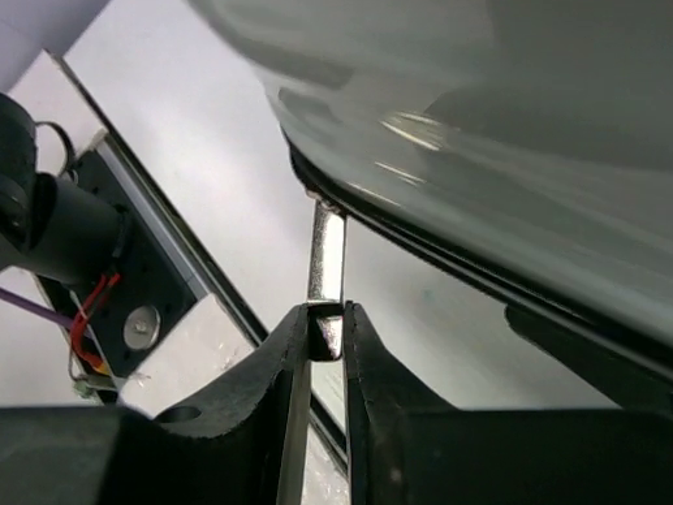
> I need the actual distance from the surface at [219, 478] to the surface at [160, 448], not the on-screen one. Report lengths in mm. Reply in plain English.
The 3D distance between the surface at [219, 478] and the surface at [160, 448] comes to 10 millimetres.
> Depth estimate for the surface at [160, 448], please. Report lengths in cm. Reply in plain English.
Looking through the camera, the surface at [160, 448] is about 4.0 centimetres away.
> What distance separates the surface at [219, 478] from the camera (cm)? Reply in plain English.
Measured from the camera, the surface at [219, 478] is 4.8 centimetres away.
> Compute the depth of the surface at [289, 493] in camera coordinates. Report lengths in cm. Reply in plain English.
The distance between the lens and the surface at [289, 493] is 9.2 centimetres.
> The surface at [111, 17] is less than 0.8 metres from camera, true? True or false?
True.
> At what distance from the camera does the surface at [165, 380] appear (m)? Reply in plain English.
The surface at [165, 380] appears at a camera distance of 0.309 metres.
